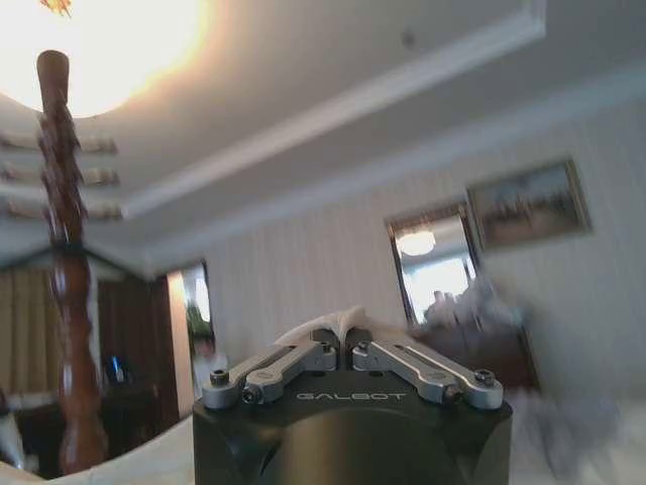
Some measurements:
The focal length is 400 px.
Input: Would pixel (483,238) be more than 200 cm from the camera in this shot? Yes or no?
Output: yes
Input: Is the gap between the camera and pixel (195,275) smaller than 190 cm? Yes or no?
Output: no
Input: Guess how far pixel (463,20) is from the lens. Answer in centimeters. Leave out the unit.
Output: 218.0
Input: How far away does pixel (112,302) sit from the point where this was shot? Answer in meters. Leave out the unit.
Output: 4.524
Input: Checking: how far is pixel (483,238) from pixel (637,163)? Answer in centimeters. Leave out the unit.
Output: 115.4
